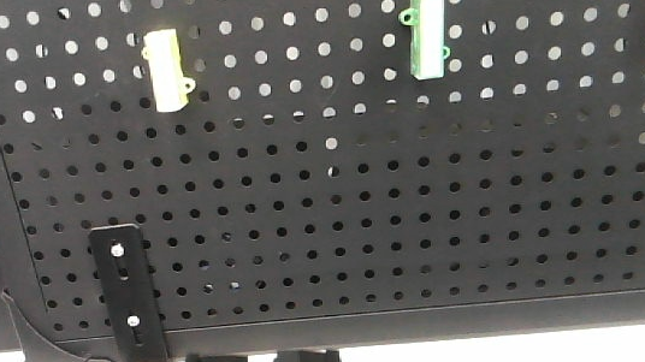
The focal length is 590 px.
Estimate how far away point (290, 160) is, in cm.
32.4
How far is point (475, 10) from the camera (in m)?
0.294
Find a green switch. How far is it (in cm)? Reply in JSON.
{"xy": [426, 34], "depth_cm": 27.9}
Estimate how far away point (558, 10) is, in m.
0.292
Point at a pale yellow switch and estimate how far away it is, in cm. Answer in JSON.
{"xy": [165, 70], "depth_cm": 29.4}
